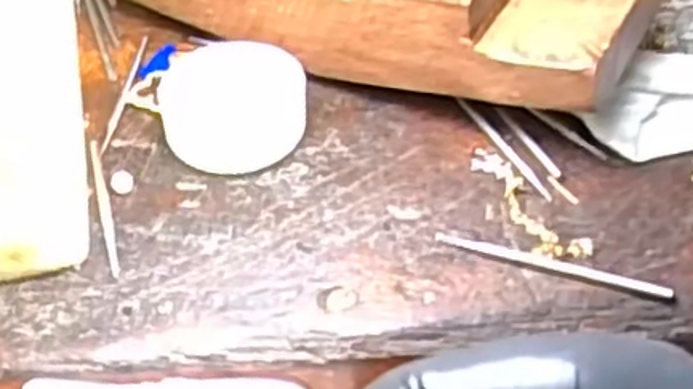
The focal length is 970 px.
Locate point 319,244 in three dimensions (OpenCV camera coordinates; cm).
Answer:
(-0.6, 1.0, 19.8)

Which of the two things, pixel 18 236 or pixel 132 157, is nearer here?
pixel 18 236

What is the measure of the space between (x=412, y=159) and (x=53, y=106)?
0.278 feet

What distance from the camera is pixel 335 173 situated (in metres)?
0.21

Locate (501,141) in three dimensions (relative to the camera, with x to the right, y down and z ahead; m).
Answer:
(0.034, -0.012, 0.218)

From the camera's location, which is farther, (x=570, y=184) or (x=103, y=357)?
(x=570, y=184)

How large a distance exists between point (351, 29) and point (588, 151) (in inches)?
2.27

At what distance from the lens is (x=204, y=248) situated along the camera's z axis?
0.20 m

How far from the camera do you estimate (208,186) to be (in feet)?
0.69

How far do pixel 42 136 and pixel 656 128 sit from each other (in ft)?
0.44

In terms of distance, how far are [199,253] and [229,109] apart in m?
0.04

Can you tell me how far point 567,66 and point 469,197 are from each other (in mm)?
33

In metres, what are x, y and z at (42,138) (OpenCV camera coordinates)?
(-0.069, -0.013, 0.213)

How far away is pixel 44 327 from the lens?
0.604 ft

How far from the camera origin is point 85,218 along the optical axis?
0.663 ft

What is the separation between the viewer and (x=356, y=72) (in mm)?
224

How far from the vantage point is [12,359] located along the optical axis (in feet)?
0.59

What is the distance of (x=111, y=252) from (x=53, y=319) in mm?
19

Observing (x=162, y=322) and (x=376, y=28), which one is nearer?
(x=162, y=322)

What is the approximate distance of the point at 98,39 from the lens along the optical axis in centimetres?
24.9

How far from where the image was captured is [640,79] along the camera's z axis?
0.22m
